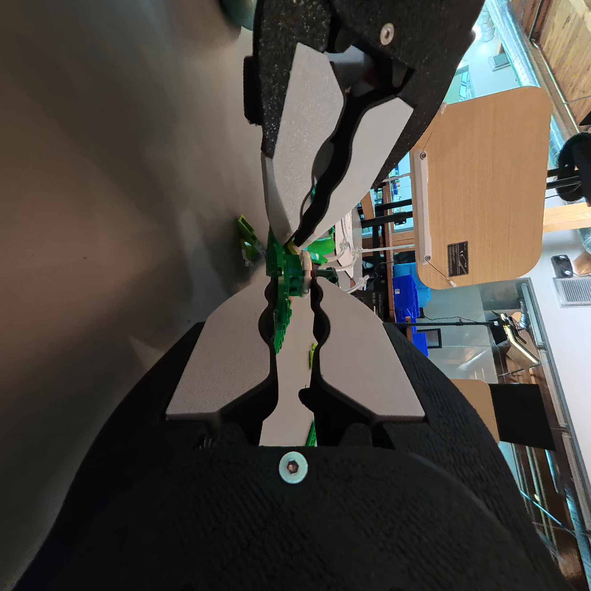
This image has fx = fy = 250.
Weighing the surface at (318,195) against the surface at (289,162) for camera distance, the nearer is the surface at (289,162).
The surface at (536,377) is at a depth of 10.8 feet.
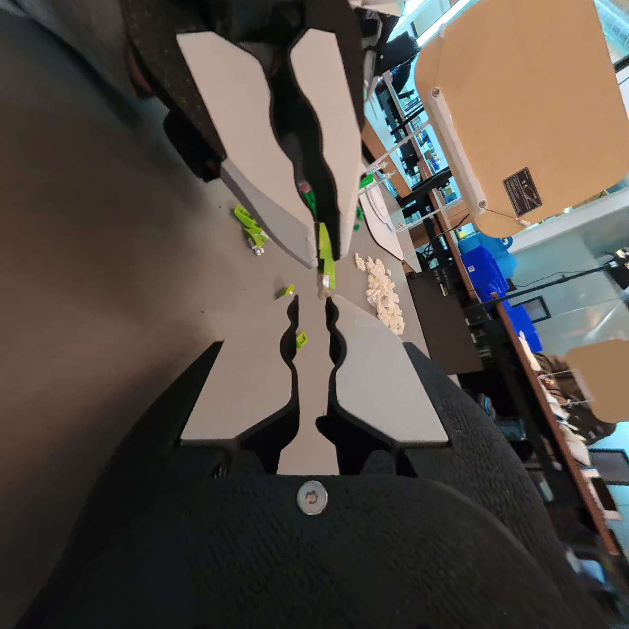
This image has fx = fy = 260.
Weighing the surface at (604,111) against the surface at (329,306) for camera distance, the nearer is the surface at (329,306).
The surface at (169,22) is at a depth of 0.3 feet.
